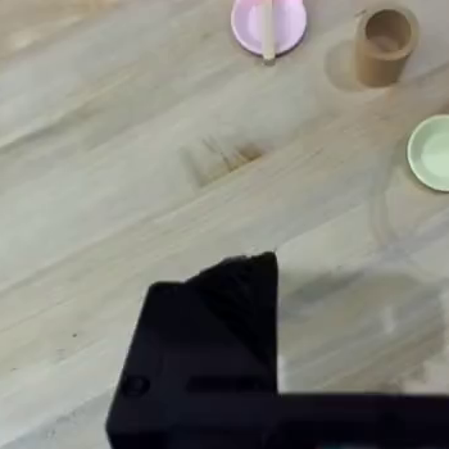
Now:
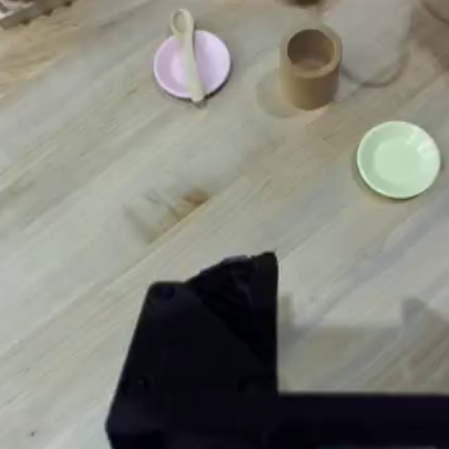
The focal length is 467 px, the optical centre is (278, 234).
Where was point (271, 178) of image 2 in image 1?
[323, 148]
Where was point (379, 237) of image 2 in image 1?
[412, 223]
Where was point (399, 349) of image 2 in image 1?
[408, 327]
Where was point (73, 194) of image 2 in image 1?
[137, 127]
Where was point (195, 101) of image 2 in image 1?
[265, 59]
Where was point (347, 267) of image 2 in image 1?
[377, 244]
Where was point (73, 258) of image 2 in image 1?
[130, 187]
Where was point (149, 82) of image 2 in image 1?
[224, 30]
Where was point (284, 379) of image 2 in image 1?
[301, 332]
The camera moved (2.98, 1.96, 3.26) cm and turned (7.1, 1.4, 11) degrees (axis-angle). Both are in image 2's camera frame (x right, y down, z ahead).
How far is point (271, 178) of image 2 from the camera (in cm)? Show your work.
Same point in image 1: (323, 148)
Lens distortion: small
Without the rotation = (323, 148) rotated by (-7.1, -1.4, -11) degrees = (300, 201)
Shift in x = 300 - 271 = 29 px
Pixels from centre = 300 - 278 = 22 px
Depth = (focal length · move right - pixels from centre · move ahead) / shift = (467 · 2.98 - 22 · 3.26) / 29 = (1391.66 - 71.72) / 29 = 1319.94 / 29 = 45.5 cm
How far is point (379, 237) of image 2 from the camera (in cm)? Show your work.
Same point in image 1: (412, 223)
Lens distortion: small
Without the rotation = (412, 223) rotated by (-7.1, -1.4, -11) degrees = (401, 256)
Shift in x = 401 - 379 = 22 px
Pixels from centre = 401 - 278 = 123 px
Depth = (focal length · move right - pixels from centre · move ahead) / shift = (467 · 2.98 - 123 · 3.26) / 22 = (1391.66 - 400.98) / 22 = 990.68 / 22 = 45.0 cm
